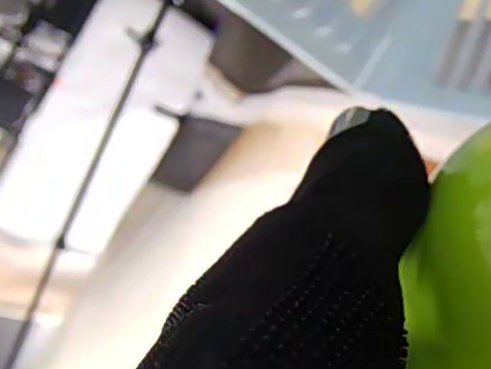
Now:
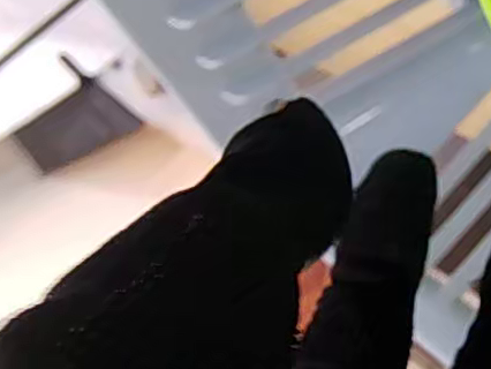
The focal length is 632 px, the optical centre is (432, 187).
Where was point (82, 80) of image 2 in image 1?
[179, 119]
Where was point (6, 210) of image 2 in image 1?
[175, 230]
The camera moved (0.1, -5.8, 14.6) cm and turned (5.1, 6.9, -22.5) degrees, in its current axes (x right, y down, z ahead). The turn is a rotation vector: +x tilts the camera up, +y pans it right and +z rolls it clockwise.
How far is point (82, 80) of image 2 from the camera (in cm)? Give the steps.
Same point in image 1: (179, 119)
Lens distortion: small
Without the rotation = (179, 119) rotated by (-5.1, -6.9, 22.5) degrees = (129, 62)
Parallax in x = 129 - 82 = 47 px
Pixels from centre = 129 - 432 = -303 px
Depth = (focal length * move right - pixels from centre * move ahead) / parallax = (632 * 0.1 - (-303) * 14.6) / 47 = (63.2 - (-4423.8)) / 47 = 4487 / 47 = 95.5 cm
